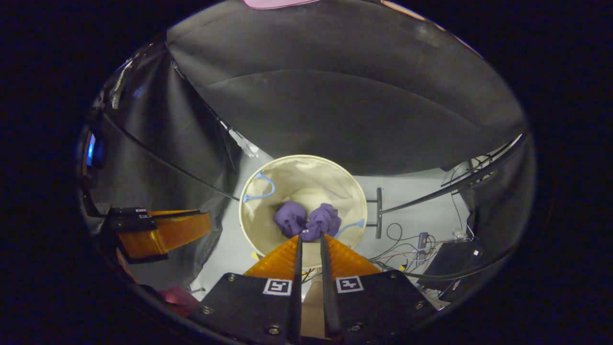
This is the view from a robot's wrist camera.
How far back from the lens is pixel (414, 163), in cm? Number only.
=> 62.7
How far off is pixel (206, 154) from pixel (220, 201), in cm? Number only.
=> 43.6
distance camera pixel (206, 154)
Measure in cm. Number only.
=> 69.6
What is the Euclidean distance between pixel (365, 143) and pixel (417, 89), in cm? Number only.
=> 34.8
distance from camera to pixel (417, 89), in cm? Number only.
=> 29.2
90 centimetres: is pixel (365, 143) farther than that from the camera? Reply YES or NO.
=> NO.
